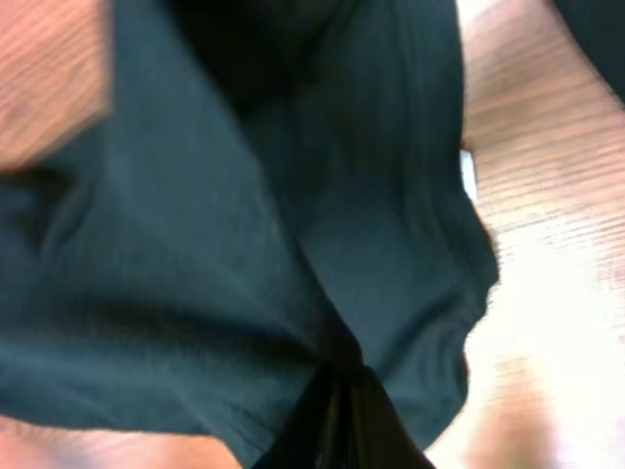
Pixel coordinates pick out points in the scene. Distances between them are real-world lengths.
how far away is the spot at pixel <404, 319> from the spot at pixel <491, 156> Roughly 12.5 cm in a straight line.
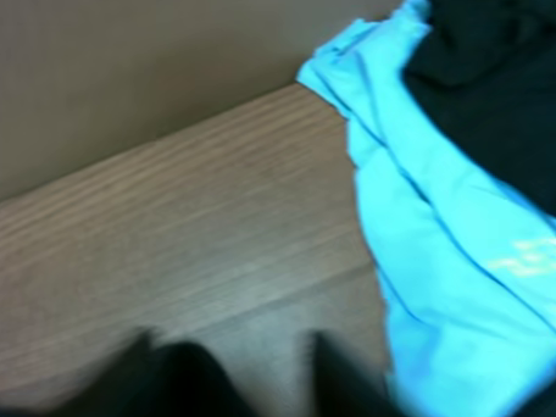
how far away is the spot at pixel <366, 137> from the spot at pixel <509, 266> Roughly 13.0 cm in a straight line.
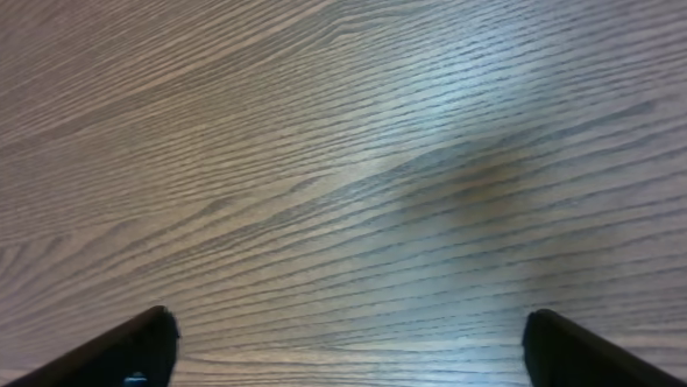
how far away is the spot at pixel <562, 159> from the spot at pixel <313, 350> Roughly 20.6 cm in a straight line.
